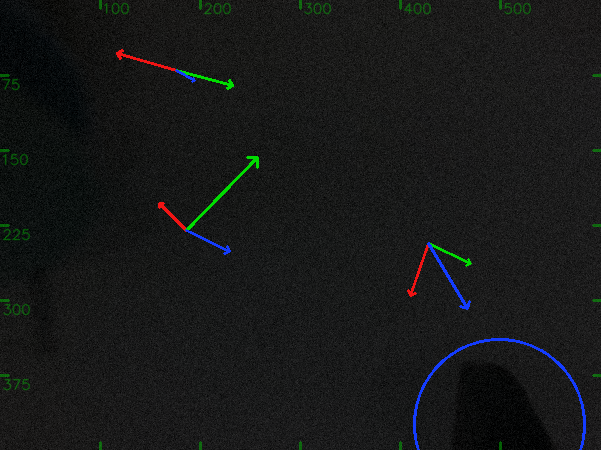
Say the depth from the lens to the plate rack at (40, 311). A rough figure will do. 0.35m
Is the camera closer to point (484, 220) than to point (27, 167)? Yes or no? No
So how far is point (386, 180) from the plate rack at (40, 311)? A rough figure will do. 0.19m
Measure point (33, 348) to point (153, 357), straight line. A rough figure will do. 0.06m
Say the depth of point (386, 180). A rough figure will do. 0.37m
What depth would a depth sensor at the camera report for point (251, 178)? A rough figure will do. 0.38m
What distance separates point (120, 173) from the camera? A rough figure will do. 0.38m
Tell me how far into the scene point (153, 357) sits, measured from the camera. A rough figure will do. 0.34m
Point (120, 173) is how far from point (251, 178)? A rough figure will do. 0.07m
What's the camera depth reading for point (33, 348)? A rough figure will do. 0.34m
